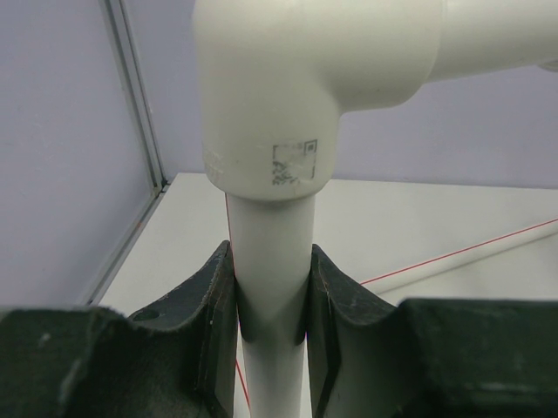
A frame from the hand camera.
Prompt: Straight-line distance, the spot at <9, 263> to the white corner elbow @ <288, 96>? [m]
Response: 0.471 metres

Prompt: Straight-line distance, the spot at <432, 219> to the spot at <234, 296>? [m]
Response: 0.573 metres

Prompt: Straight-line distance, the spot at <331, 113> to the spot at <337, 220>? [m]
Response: 0.542 metres

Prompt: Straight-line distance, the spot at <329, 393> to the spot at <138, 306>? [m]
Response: 0.450 metres

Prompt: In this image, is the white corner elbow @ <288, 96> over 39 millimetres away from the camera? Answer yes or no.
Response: yes

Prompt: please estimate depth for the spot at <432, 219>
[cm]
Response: 60.9 centimetres

